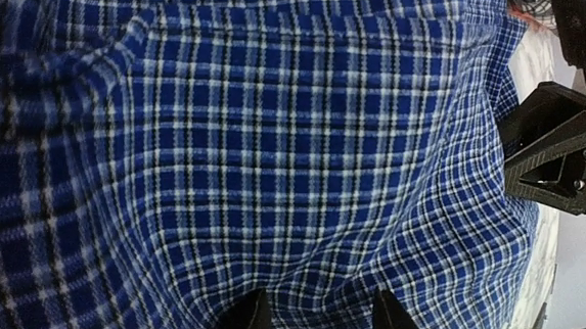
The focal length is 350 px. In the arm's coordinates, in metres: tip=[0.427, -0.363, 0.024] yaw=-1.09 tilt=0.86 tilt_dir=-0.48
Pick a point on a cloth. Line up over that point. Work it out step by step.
Cloth: pixel (248, 86)
Where the gripper would land: (317, 306)
Offset right in the picture ≈ -0.021 m
Offset up in the picture ≈ 0.063 m
Picture right, in the arm's axes = (cos(yaw), sin(yaw)) = (cos(-1.09), sin(-1.09)) = (0.462, -0.887)
Picture up, in the arm's axes = (-sin(yaw), cos(yaw)) = (0.887, 0.462)
Move = offset right × picture right + offset up × picture up = -0.021 × (0.462, -0.887) + 0.063 × (0.887, 0.462) = (0.046, 0.048) m
Target = tip + move = (0.427, -0.363) + (0.046, 0.048) = (0.473, -0.315) m
Length of the move = √(0.046² + 0.048²) = 0.066 m
Already lined up (within 0.02 m)? 0.066 ≥ 0.02, so no
